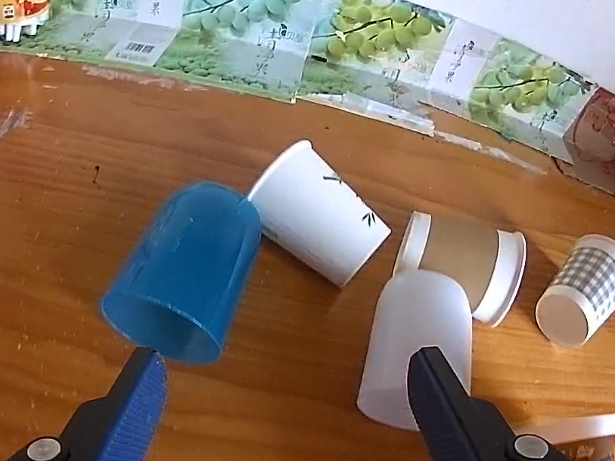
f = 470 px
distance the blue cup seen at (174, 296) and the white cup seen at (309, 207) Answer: Just about 4.2 in.
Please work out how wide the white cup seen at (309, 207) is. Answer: roughly 2.3 in
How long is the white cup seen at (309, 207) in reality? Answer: It's 3.4 in long.
